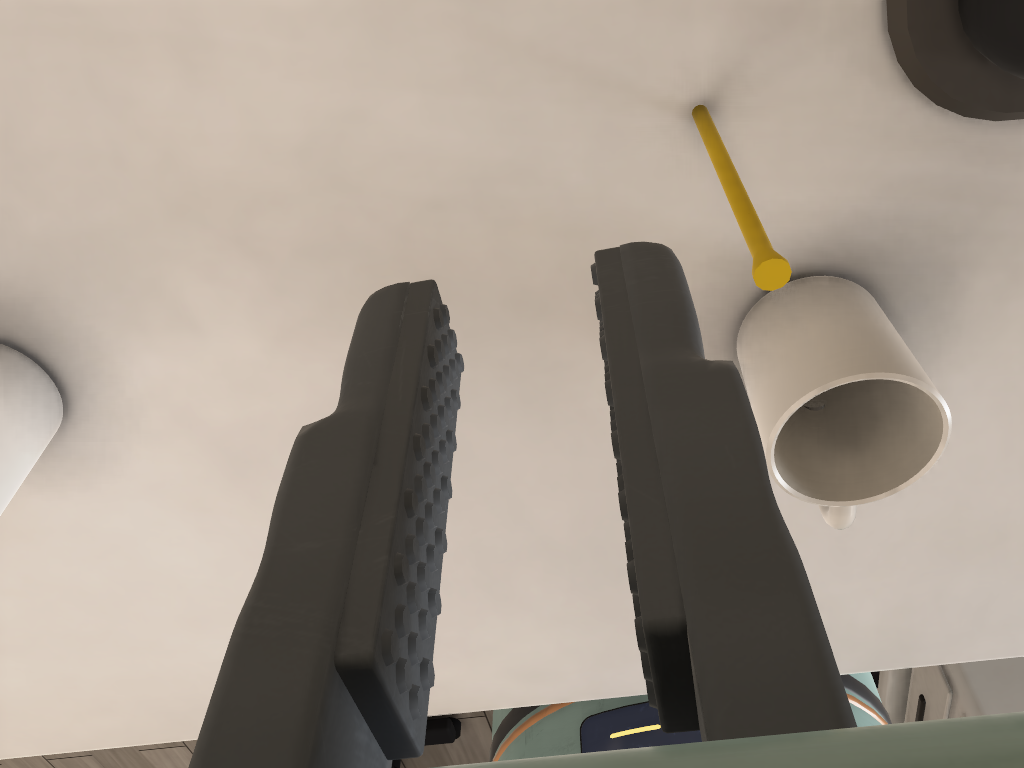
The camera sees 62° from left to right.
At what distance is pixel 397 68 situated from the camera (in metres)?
0.312

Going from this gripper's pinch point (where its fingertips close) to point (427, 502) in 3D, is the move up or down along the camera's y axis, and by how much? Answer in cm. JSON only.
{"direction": "down", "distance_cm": 3.4}

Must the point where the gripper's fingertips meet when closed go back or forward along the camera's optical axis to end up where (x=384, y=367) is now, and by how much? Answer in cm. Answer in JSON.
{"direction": "back", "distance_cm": 3.4}

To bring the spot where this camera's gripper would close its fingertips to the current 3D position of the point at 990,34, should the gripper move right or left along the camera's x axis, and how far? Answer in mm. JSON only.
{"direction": "right", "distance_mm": 153}

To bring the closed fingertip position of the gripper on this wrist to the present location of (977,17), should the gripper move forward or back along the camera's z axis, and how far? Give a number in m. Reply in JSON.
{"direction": "forward", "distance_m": 0.143}

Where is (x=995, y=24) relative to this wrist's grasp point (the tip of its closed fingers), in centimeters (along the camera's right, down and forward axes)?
(15.2, -9.3, 13.8)

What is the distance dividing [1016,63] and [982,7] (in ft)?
0.072

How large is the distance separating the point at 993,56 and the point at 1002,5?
21 mm

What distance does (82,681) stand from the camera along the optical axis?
55.8 cm

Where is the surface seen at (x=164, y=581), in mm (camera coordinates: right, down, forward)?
(-202, 115, 494)

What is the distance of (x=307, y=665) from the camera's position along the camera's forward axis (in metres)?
0.067

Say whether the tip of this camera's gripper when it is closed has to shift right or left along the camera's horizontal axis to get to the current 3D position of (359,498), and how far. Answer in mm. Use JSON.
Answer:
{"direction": "left", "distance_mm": 17}

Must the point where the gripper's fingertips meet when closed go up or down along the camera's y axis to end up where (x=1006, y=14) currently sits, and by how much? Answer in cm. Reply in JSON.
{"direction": "up", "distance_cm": 9.4}

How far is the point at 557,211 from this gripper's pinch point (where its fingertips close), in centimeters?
21.9

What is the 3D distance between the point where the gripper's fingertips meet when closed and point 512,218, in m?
0.220

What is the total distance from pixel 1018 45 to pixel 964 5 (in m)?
0.025

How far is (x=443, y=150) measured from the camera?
331 mm

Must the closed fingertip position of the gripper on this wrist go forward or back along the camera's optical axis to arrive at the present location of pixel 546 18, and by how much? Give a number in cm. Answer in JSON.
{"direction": "forward", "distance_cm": 16.7}

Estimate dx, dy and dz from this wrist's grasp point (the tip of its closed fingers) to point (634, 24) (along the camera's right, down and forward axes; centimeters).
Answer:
(4.2, -10.6, 16.8)

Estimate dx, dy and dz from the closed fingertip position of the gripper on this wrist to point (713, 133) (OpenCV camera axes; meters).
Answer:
(0.068, -0.066, 0.163)
